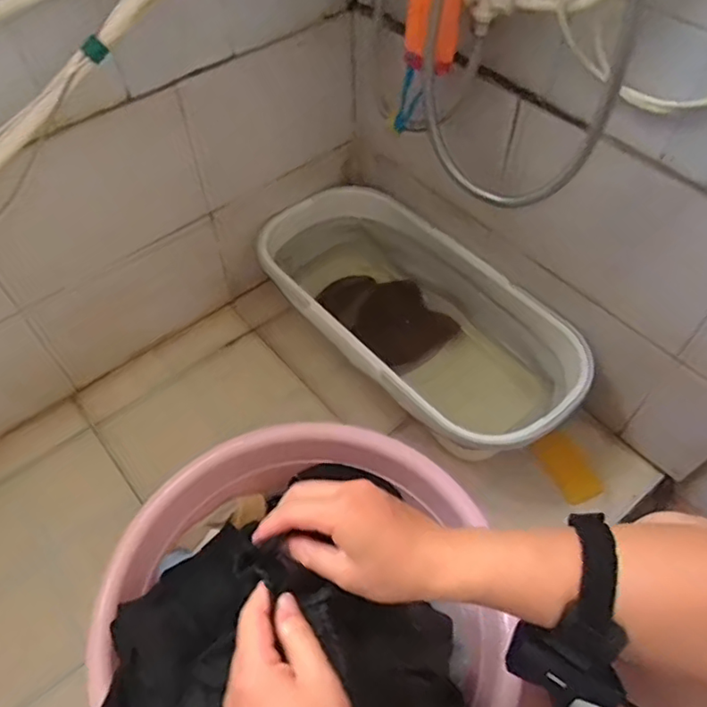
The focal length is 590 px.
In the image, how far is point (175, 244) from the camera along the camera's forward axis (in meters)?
0.881

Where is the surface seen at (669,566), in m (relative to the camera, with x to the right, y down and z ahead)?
(0.187, 0.127, 0.350)

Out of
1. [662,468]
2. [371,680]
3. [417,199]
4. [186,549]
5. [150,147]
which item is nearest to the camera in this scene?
[371,680]

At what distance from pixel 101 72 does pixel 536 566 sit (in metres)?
0.684

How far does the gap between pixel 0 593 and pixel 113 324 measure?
40.8 centimetres

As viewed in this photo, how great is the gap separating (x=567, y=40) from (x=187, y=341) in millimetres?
705

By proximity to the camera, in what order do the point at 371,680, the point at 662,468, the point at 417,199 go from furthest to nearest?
the point at 417,199 > the point at 662,468 > the point at 371,680

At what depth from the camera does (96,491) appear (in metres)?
0.839

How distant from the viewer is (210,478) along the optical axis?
661 mm

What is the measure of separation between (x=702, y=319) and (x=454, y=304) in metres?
0.368

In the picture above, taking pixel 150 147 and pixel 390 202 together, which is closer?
pixel 150 147

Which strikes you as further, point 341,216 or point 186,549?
point 341,216

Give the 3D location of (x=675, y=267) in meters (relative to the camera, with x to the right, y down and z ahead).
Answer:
(0.355, -0.095, 0.662)

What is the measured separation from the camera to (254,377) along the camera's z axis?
97.1cm

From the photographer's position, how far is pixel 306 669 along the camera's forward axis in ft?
1.121

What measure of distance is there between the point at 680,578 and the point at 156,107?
725 mm

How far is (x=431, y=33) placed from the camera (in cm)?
63.9

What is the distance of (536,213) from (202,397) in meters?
0.591

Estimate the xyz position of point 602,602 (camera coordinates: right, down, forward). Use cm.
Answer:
(14.7, 14.8, 34.8)

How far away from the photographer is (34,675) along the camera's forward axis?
0.709 meters

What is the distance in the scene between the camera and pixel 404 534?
38.6 cm

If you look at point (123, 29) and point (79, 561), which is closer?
point (123, 29)

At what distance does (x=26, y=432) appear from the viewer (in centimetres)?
89.5
